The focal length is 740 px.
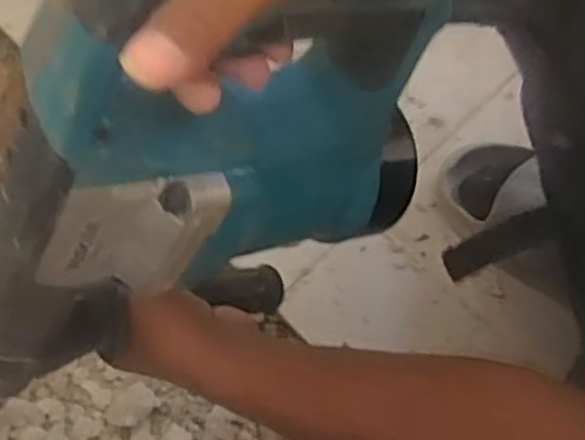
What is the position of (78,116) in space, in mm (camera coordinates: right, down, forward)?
(-74, -36, 248)

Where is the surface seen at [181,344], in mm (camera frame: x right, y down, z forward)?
(-65, 71, 433)

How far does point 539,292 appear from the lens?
70.1 centimetres

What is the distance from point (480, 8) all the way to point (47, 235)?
0.750 ft

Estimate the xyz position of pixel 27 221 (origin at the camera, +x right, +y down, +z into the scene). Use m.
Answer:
(-0.108, 0.001, 0.292)

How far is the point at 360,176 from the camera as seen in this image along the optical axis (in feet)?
1.294

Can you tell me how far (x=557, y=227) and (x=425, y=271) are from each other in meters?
0.221

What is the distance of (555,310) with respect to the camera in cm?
69.4

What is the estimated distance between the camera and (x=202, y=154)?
1.026 ft

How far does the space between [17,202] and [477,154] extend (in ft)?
1.697

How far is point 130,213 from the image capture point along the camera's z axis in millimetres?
315

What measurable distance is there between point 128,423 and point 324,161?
37.4 cm

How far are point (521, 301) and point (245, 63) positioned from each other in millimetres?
480

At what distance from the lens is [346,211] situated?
41.2 centimetres

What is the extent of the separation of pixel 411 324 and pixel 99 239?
0.411m

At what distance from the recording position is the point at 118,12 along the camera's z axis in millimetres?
226

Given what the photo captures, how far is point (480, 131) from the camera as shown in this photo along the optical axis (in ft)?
2.510

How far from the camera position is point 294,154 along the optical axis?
13.66 inches
